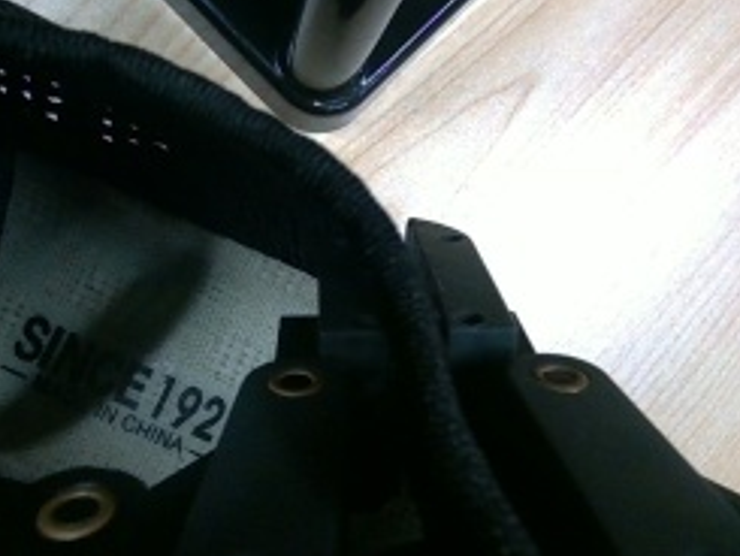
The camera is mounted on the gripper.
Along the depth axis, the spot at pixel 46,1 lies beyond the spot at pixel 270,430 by 0.070 m.
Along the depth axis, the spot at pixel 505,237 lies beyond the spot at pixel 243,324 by 0.025 m.
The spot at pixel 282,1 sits 0.146 m from the camera.
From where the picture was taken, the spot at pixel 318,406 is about 0.075 m away.
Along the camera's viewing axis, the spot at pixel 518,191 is 0.167 m out.
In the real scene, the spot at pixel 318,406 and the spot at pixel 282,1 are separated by 0.105 m, point to point.
